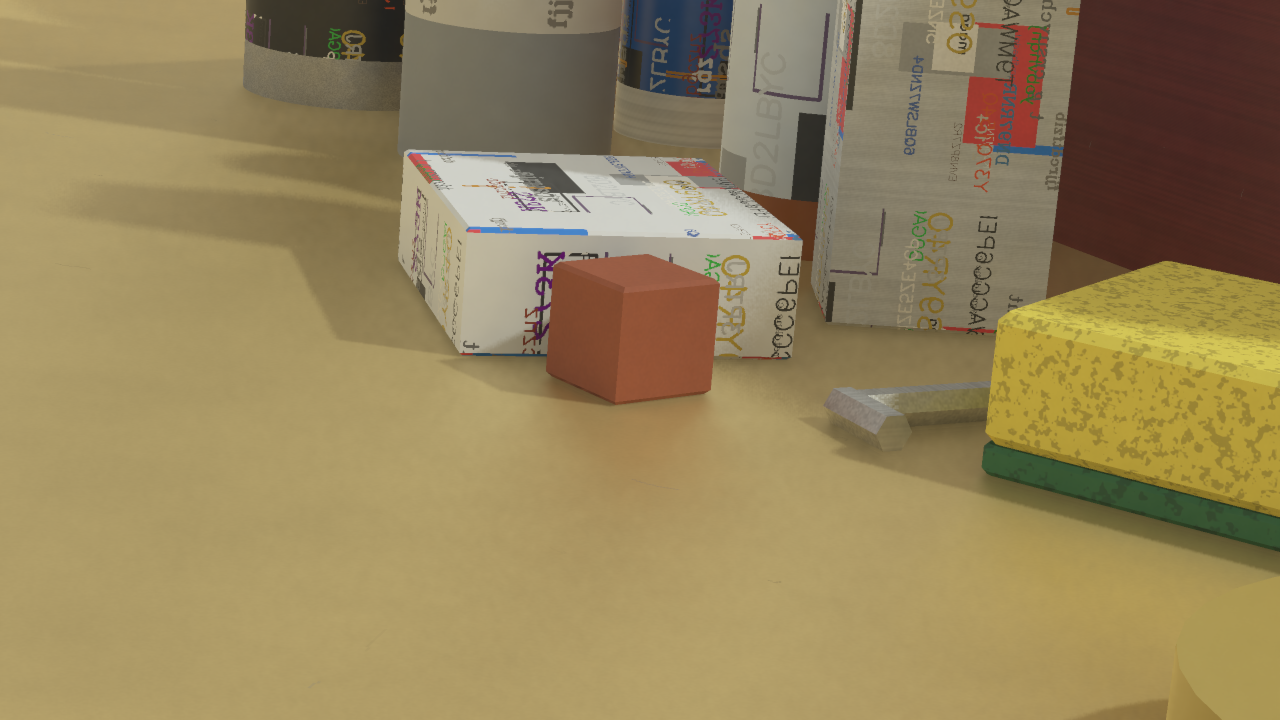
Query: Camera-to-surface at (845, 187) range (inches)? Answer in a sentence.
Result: The depth is 25.3 in.
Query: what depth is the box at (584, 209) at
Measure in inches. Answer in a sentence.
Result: It's roughly 24.5 in from the lens.
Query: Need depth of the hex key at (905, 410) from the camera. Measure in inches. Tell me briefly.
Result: Roughly 22.5 in.
